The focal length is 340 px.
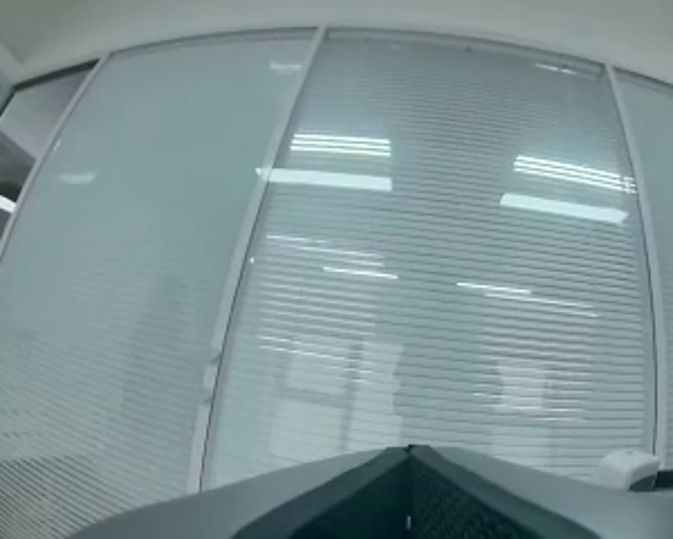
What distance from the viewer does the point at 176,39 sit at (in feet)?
4.351

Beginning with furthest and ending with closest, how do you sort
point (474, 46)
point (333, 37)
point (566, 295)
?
point (333, 37), point (474, 46), point (566, 295)

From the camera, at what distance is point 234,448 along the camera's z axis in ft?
2.493

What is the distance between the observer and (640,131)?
32.13 inches

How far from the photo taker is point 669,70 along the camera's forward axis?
2.813 ft

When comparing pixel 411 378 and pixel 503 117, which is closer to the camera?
pixel 411 378

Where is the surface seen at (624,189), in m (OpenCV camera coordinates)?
(0.854, -0.252, 0.773)

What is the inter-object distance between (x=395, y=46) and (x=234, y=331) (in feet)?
3.650

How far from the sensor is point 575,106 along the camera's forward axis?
0.903m

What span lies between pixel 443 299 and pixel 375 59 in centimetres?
89.5

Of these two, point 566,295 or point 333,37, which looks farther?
point 333,37

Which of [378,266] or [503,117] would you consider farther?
[503,117]

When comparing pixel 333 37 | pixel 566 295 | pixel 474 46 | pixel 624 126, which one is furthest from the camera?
pixel 333 37

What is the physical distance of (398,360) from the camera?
2.472ft

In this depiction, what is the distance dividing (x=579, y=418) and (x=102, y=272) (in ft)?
4.501

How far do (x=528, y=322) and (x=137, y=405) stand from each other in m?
1.017

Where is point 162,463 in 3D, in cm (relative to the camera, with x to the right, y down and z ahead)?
(-45.4, 47.7, 76.9)

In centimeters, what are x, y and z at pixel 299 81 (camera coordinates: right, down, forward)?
(-14.4, -63.2, 108.4)

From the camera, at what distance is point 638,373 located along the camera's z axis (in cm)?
61.5

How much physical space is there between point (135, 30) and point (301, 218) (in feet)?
4.939

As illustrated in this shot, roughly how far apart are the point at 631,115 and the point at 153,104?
5.771 ft

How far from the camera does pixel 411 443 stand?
686 millimetres

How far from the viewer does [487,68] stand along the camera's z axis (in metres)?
1.015
